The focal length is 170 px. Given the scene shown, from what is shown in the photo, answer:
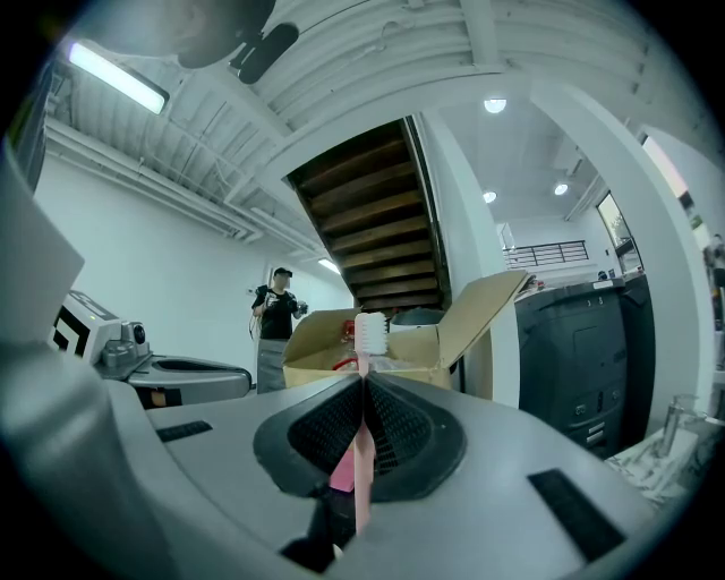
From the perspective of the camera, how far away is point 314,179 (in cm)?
151.9

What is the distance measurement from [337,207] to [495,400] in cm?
196.2

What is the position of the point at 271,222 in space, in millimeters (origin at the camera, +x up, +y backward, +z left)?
(866, -2023, 1221)

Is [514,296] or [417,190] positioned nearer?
[514,296]

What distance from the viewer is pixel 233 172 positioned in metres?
1.443

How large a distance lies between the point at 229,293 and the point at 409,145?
2770mm

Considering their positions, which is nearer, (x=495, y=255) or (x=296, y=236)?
(x=495, y=255)

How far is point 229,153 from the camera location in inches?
47.69

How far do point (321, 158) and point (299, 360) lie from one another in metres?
1.765

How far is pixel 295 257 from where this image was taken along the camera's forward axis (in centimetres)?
312.8

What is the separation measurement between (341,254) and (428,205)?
1196 millimetres

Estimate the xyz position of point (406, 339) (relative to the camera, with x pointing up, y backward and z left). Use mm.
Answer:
(-268, -864, -221)

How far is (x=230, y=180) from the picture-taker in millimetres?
1525

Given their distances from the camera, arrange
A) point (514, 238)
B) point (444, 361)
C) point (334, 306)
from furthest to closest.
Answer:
point (514, 238), point (334, 306), point (444, 361)

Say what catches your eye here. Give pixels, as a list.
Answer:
- pink plastic toothbrush (364,448)

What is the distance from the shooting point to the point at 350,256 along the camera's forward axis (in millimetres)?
2192

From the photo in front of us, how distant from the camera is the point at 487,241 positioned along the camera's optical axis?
536 millimetres

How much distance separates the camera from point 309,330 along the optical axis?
1.973 feet
